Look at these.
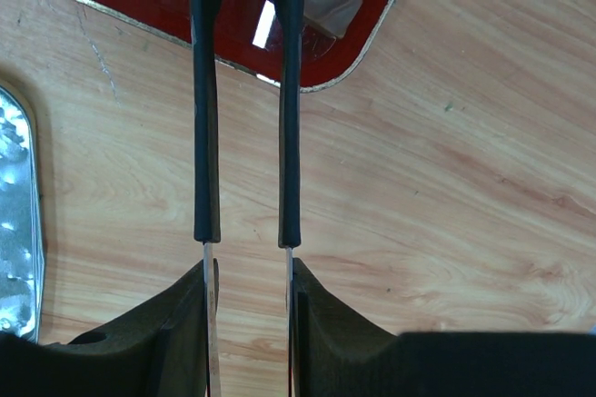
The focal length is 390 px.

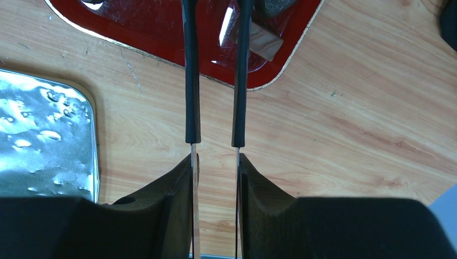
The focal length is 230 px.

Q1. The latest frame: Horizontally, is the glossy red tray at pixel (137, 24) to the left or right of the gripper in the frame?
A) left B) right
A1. A

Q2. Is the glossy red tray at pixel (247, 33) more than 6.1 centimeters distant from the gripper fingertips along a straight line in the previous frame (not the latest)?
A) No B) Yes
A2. B

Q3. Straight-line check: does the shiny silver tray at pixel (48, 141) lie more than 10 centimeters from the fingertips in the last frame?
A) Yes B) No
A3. A

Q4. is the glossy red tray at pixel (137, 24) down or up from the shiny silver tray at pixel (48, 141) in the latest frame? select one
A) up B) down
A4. A

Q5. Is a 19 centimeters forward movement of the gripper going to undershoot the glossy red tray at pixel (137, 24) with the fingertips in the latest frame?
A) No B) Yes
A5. A

